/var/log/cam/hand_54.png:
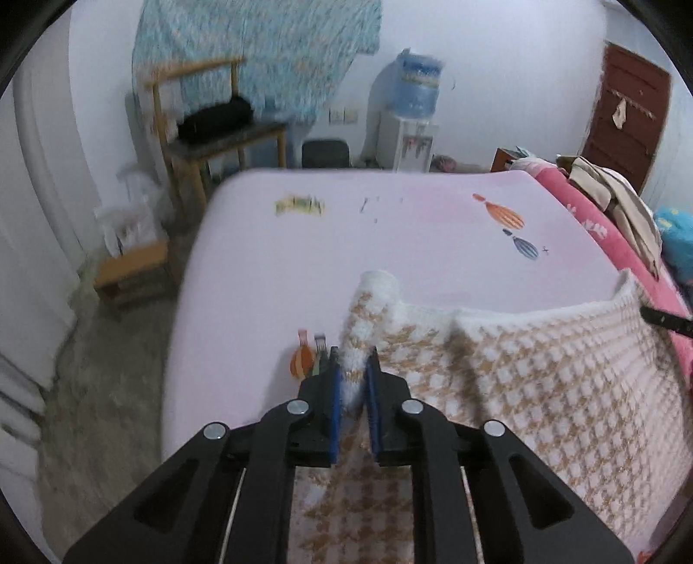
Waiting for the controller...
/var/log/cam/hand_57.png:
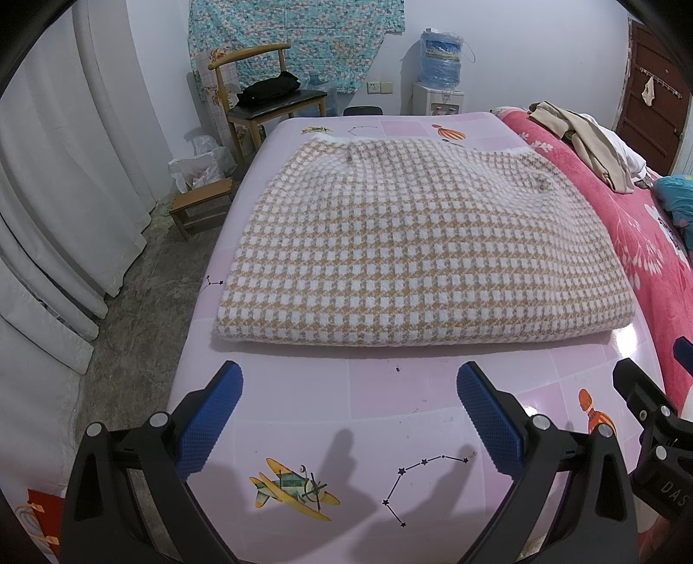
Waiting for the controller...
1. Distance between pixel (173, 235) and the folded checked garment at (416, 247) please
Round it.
Roughly 128 cm in a straight line.
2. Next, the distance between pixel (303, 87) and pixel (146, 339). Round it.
About 157 cm apart.
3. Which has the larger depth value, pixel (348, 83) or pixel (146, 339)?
Pixel (348, 83) is further away.
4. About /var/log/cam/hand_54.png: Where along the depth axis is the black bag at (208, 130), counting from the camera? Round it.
Approximately 68 cm.
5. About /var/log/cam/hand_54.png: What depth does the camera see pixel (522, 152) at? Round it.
82 cm or so.
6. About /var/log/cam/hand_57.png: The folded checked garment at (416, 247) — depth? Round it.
Roughly 21 cm from the viewpoint.
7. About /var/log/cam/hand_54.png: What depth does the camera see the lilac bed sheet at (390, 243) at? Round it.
The lilac bed sheet at (390, 243) sits about 27 cm away.
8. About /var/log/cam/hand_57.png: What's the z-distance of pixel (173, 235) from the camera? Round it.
108 cm, roughly.
